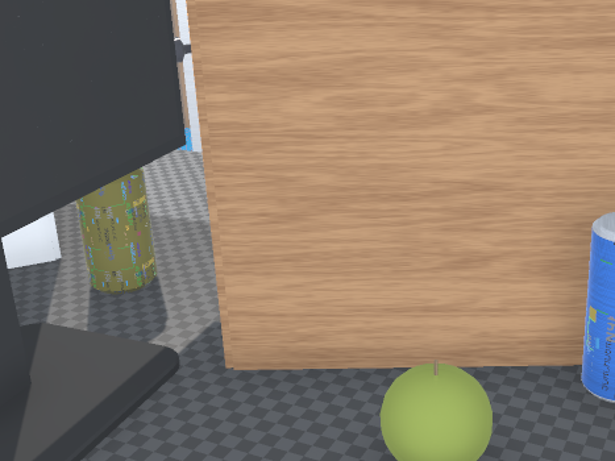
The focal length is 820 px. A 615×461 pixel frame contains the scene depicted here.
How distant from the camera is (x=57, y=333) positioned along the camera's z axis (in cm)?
72.8

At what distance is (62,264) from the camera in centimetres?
88.8

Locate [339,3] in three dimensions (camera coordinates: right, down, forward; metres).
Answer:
(0.021, -0.154, 0.552)

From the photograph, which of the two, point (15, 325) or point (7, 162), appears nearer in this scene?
point (7, 162)

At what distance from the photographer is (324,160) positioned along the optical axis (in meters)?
0.596

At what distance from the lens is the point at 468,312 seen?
0.634 metres

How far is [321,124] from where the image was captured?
1.923 ft

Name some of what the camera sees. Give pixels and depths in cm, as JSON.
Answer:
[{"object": "jar", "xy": [117, 235], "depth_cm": 78.5}]

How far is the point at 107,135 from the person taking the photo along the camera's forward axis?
0.685 m

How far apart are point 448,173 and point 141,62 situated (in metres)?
0.291

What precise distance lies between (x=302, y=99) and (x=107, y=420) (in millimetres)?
267

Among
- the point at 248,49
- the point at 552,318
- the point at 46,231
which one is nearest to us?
the point at 248,49

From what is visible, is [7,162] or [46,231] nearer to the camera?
[7,162]

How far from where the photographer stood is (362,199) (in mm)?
605

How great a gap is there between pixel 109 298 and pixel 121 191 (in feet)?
0.353

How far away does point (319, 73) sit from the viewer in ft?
1.876

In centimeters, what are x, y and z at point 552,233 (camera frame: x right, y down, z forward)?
(18.2, 0.3, 60.2)

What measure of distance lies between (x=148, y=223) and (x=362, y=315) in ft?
0.875
